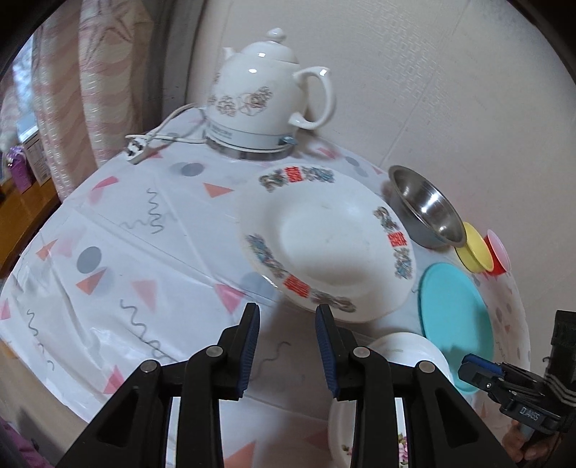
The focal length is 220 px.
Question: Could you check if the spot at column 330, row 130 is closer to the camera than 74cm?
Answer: Yes.

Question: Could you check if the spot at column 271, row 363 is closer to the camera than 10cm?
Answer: No.

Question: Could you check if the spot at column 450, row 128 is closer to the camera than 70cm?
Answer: Yes.

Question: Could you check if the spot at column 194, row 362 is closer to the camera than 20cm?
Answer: Yes.

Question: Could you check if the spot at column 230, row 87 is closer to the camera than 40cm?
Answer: Yes.

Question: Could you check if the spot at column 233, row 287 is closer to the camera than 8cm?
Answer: No.

